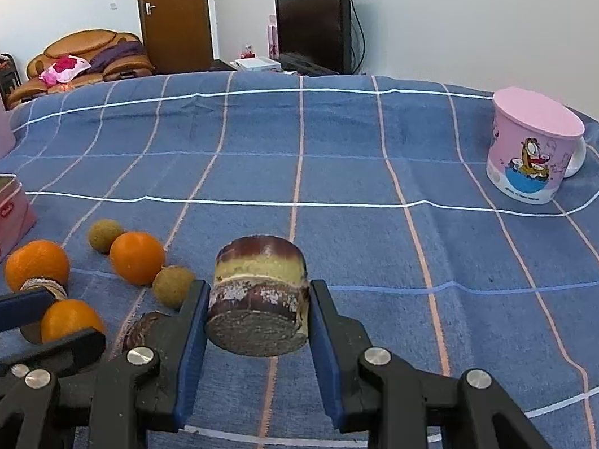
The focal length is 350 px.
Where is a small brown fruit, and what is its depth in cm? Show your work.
Location: (173, 280)
Edges: (162, 304), (181, 266)
Apparent span = √((181 − 162)² + (304 − 266)²) = 42 px
Real span ≈ 2.4 cm
Depth = focal length × real span ÷ apparent span = 350 × 2.4 ÷ 42 = 20.0 cm
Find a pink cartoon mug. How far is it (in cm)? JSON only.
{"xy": [537, 148], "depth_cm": 22.2}
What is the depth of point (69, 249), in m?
0.24
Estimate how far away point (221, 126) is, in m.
0.39
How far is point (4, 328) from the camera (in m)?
0.13
